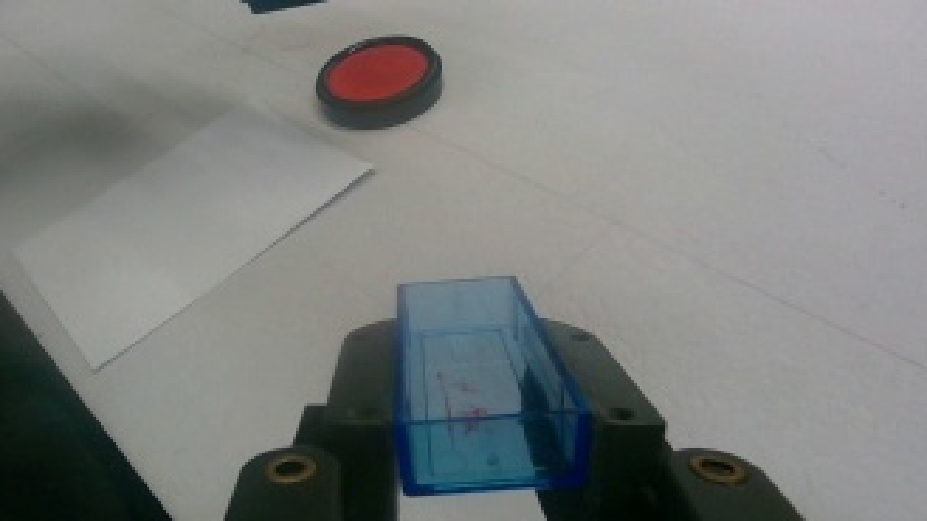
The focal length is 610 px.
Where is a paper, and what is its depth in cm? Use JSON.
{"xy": [181, 223], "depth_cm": 29.4}
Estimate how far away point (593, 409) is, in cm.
7.6
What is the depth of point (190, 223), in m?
0.293
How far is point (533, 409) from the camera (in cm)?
8.7
